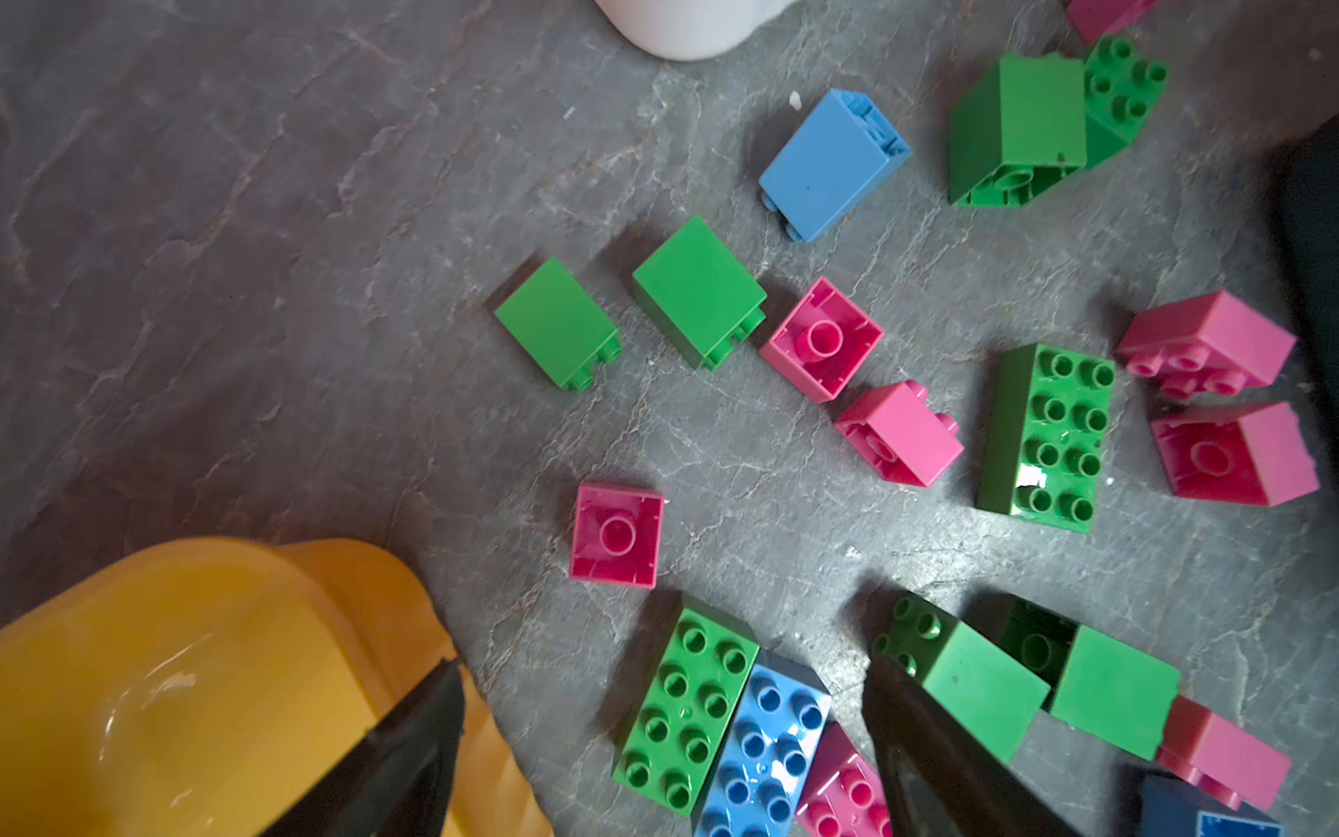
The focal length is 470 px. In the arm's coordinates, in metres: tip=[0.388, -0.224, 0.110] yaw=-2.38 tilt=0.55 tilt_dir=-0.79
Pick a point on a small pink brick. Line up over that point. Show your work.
Small pink brick: at (616, 534)
Going straight down, the gripper lands at: (663, 568)
Offset right in the image ≈ -0.018 m
Offset up in the image ≈ 0.016 m
Image right, in the arm's axes = (cos(yaw), sin(yaw)) = (cos(-2.38), sin(-2.38)) = (-0.724, -0.690)
Image up, in the arm's axes = (-sin(yaw), cos(yaw)) = (0.690, -0.724)
Move = offset right * image right + offset up * image up = -0.018 * (-0.724, -0.690) + 0.016 * (0.690, -0.724) = (0.024, 0.001) m
New position = tip + move = (0.388, -0.224) + (0.024, 0.001) = (0.412, -0.223) m
Distance to move = sqrt(0.024^2 + 0.001^2) = 0.024 m
Lined up already (within 0.02 m)? 0.024 >= 0.02, so no
